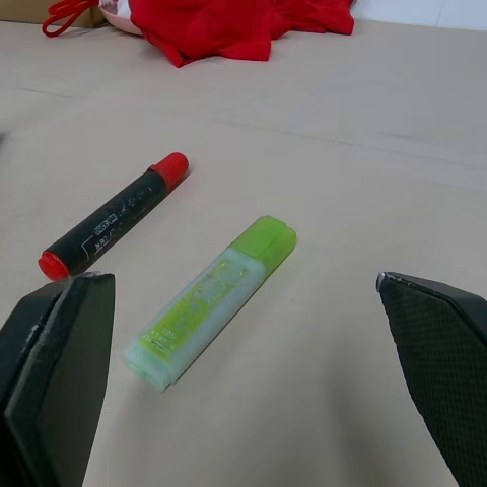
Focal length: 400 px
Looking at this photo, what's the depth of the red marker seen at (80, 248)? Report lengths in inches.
7.3 in

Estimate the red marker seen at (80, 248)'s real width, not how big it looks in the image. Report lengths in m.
0.017 m

